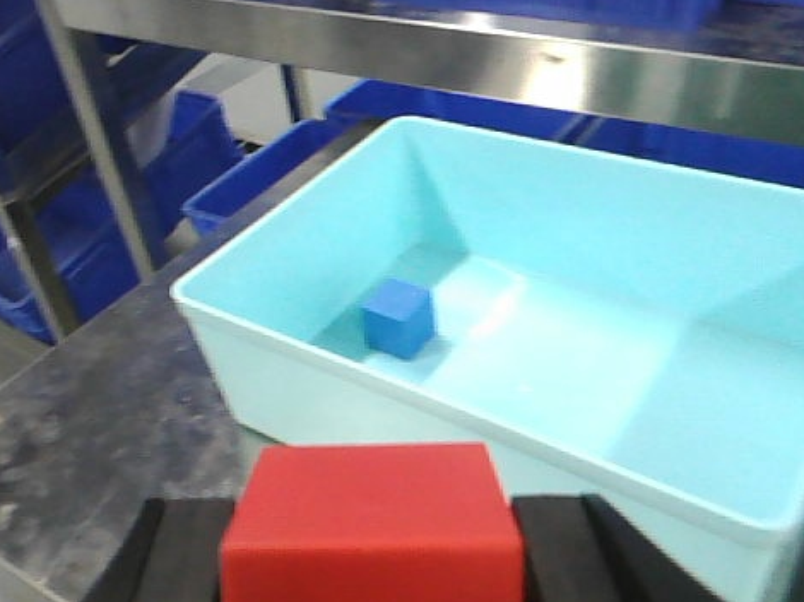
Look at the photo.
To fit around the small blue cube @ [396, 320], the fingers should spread 5 centimeters.
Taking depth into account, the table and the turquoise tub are 18 centimeters apart.
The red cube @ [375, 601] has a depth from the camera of 9 centimeters.
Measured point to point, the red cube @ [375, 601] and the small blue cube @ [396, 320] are 43 centimeters apart.
